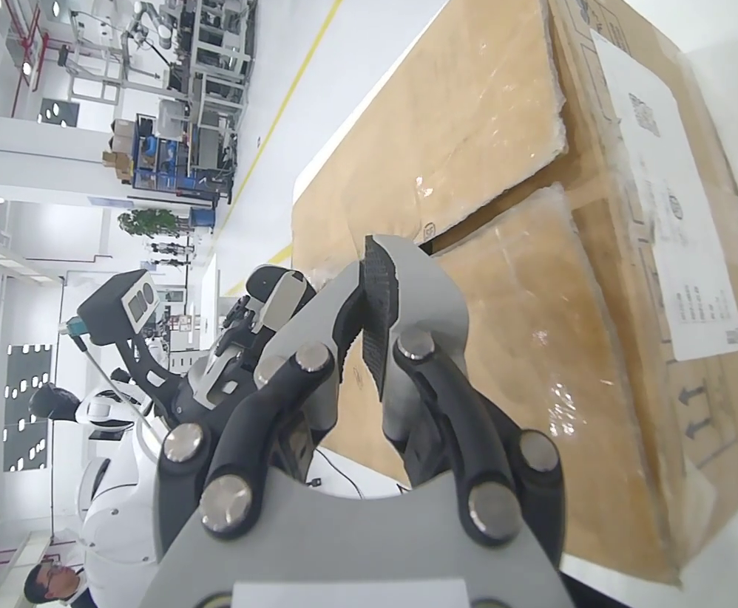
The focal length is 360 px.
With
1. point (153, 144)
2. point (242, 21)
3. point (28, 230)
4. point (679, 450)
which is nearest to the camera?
point (679, 450)

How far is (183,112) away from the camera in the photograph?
4458mm

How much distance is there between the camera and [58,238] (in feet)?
18.383

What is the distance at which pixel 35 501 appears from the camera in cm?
523.2

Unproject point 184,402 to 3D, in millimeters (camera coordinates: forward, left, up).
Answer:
(286, 146, -78)

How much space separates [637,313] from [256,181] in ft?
13.504

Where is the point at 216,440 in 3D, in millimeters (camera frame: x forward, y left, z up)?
(75, 31, -28)

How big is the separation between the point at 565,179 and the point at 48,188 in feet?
20.184

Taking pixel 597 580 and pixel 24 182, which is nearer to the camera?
pixel 597 580

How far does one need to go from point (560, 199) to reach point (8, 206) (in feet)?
25.818

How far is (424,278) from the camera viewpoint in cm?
10.1

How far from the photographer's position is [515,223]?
12.7cm

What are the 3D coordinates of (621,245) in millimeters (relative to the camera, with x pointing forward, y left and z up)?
(103, -77, 17)

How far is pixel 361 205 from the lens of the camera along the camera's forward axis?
0.220m

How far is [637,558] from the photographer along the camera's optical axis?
9.7 centimetres

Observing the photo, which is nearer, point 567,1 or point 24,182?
point 567,1

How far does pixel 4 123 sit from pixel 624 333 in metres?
6.592

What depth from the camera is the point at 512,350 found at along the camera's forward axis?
13.4 centimetres

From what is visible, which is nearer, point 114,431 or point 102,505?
point 102,505

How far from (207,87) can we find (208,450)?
17.925 ft

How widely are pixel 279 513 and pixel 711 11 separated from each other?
32.3 cm

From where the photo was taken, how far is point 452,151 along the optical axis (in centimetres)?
14.9

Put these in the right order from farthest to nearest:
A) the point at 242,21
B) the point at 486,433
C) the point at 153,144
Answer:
1. the point at 153,144
2. the point at 242,21
3. the point at 486,433
